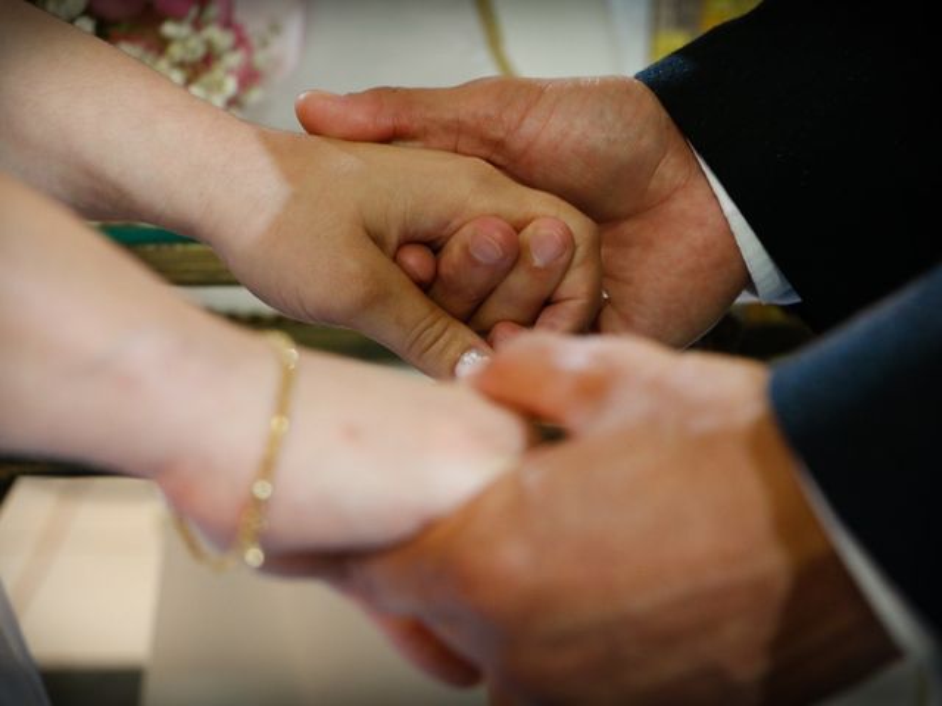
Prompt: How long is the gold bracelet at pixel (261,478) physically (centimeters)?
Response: Around 6.3 cm, longest side.

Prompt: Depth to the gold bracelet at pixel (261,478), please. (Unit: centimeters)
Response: I'd say 39.1 cm.

